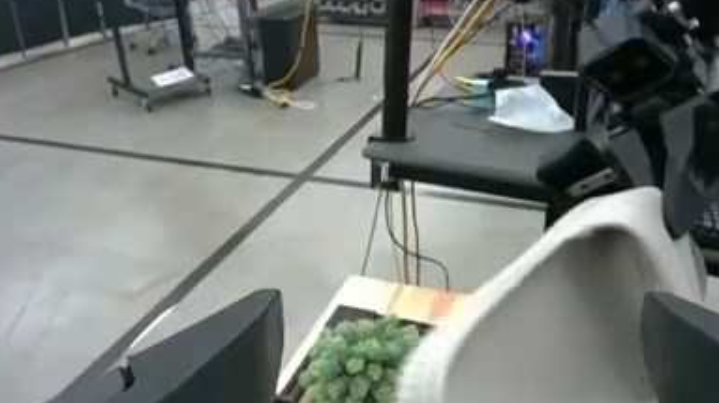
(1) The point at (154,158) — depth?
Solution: Estimated at 3.7 m.
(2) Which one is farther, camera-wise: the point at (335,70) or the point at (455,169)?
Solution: The point at (335,70), it's more distant.
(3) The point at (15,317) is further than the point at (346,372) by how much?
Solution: About 1.7 m.
